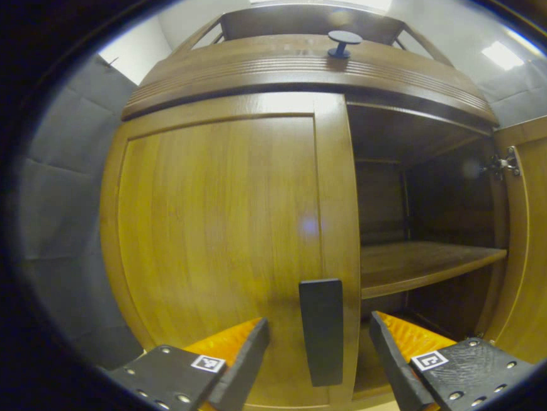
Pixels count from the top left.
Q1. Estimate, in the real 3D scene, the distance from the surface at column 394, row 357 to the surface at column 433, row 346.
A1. 23 millimeters

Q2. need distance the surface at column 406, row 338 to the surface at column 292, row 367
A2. 132 millimeters

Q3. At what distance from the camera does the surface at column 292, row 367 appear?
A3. 137 millimeters

